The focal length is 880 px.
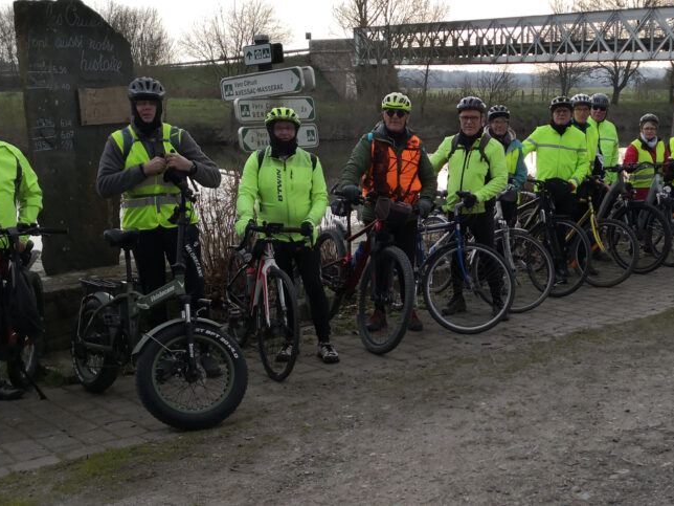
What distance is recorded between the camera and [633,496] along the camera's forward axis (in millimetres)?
3843

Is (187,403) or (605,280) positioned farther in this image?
(605,280)

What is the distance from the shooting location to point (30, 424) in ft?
17.3

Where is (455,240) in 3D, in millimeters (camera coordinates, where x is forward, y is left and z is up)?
(7177, -974, 103)

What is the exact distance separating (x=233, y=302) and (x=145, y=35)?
43.4 m

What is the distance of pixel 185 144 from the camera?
5.88 metres

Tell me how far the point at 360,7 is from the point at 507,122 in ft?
134

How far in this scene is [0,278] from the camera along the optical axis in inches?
212

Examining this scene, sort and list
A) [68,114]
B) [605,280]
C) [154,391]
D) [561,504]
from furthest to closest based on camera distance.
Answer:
1. [605,280]
2. [68,114]
3. [154,391]
4. [561,504]

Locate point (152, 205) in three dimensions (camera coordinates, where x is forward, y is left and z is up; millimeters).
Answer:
(5725, 1173, 300)

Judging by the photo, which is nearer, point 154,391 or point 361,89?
point 154,391

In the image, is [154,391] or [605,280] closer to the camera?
[154,391]

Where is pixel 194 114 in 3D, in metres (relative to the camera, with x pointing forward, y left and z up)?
(44.78, 7.12, 6.92)

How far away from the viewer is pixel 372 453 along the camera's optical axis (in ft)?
15.0

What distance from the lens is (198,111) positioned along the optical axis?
45428mm

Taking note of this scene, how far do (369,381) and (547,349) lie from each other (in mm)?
1499

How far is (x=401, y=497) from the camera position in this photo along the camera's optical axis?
13.0 feet

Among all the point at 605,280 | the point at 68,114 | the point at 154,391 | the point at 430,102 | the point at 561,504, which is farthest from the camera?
the point at 430,102

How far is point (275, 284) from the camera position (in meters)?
5.88

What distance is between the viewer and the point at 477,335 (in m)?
7.09

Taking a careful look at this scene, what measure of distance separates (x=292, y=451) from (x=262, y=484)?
1.52 ft

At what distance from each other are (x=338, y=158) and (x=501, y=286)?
25.9 m

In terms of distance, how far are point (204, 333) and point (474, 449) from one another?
1649 millimetres
